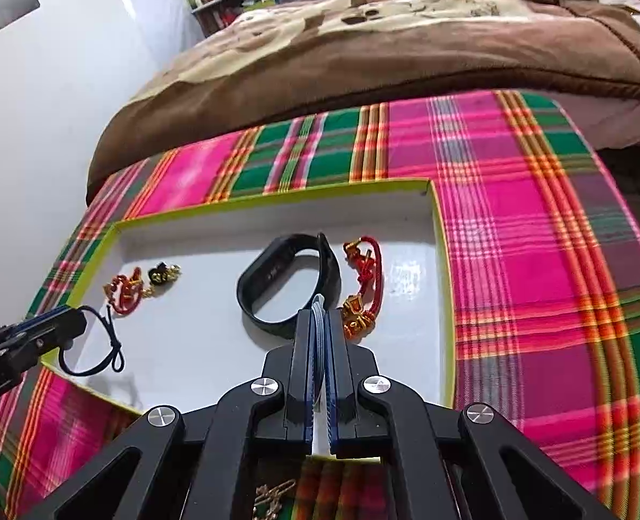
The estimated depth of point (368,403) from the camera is 0.07 m.
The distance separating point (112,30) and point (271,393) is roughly 2.17 m.
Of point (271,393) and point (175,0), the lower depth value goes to point (271,393).
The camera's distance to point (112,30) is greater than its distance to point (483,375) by 1.15 m.
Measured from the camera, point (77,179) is 1.26 m away.
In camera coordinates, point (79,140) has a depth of 1.24 m.
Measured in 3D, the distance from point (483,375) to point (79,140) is 1.79 m.
